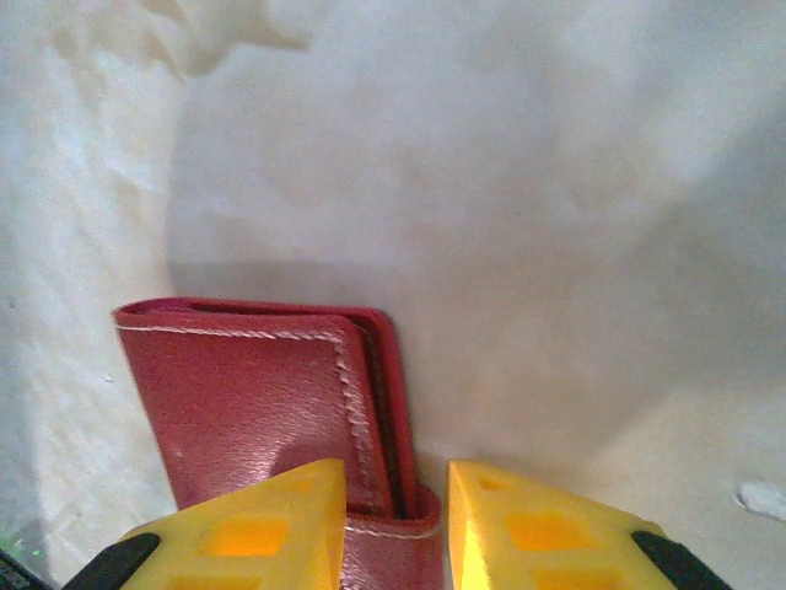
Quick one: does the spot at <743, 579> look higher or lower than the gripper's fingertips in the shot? lower
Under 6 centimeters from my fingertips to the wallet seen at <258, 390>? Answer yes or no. yes
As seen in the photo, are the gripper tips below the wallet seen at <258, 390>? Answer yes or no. yes
